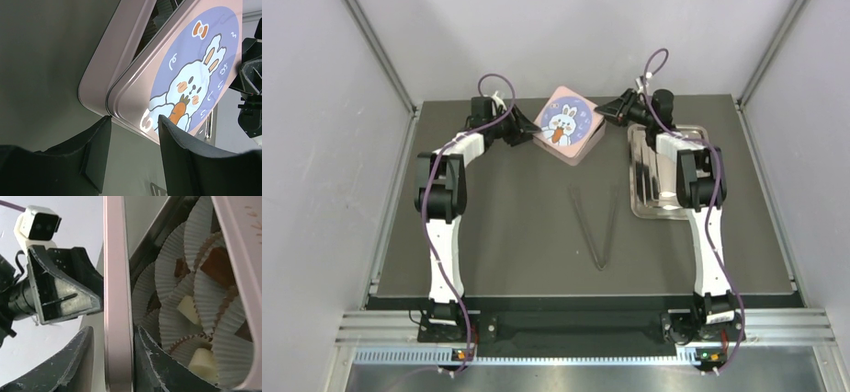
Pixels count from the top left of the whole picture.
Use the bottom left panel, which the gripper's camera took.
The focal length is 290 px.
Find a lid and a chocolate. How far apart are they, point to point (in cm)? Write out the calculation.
Lid: pixel (114, 259), depth ≈ 14.9 cm
Chocolate: pixel (218, 263), depth ≈ 21.9 cm
Difference in the image plane ≈ 7.7 cm
Depth difference = 21.9 − 14.9 = 7.0 cm
Distance = √(difference in the image plane² + depth difference²) = √(7.7² + 7.0²) = 10.4 cm
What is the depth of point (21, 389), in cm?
6.9
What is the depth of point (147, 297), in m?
0.345
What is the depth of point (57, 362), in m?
0.094
